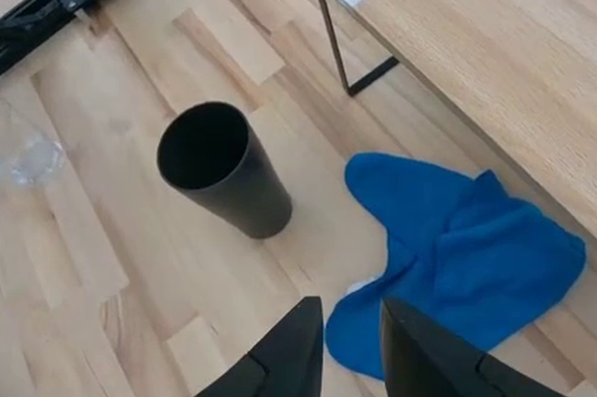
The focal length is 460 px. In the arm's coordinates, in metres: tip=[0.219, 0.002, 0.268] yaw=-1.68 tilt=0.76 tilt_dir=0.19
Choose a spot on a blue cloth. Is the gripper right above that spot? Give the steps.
Blue cloth: pixel (483, 260)
Spot straight below the gripper: (424, 378)
Offset right in the image ≈ 0.055 m
Offset up in the image ≈ 0.089 m
Image right, in the arm's axes = (cos(yaw), sin(yaw)) = (cos(-1.68), sin(-1.68)) = (-0.109, -0.994)
Image up, in the arm's axes = (-sin(yaw), cos(yaw)) = (0.994, -0.109)
Move = offset right × image right + offset up × image up = 0.055 × (-0.109, -0.994) + 0.089 × (0.994, -0.109) = (0.082, -0.064) m
Goal = tip + move = (0.219, 0.002) + (0.082, -0.064) = (0.301, -0.062) m
Distance to move = √(0.082² + (-0.064)²) = 0.104 m
Lined up (within 0.02 m)? 0.104 ≥ 0.02, so no
